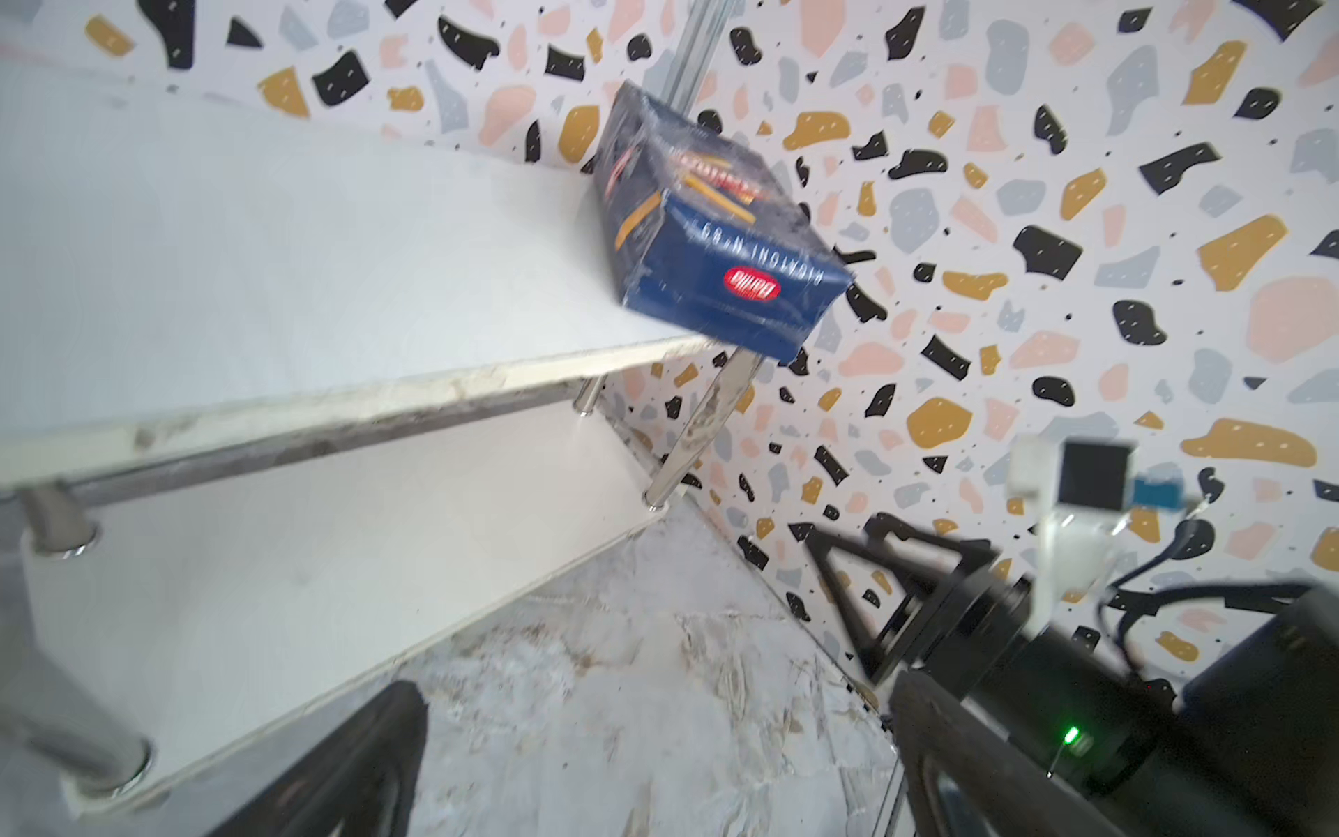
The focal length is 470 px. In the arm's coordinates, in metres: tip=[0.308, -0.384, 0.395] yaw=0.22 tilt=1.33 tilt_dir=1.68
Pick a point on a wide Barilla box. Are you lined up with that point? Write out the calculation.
Wide Barilla box: pixel (722, 263)
Going straight down, the gripper lands at: (581, 781)
Error right in the image: about 0.039 m
Error up in the image: about 0.226 m
Image right, in the arm's axes = (cos(yaw), sin(yaw)) = (cos(0.22), sin(0.22)) = (0.976, 0.218)
Image up, in the arm's axes = (-sin(yaw), cos(yaw)) = (-0.218, 0.976)
Move = error right * image right + error up * image up = 0.039 * (0.976, 0.218) + 0.226 * (-0.218, 0.976) = (-0.011, 0.229) m
Target = tip + move = (0.308, -0.384) + (-0.011, 0.229) = (0.297, -0.155) m
Distance to move = sqrt((-0.011)^2 + 0.229^2) = 0.229 m
Lined up (within 0.02 m)? 0.229 >= 0.02, so no
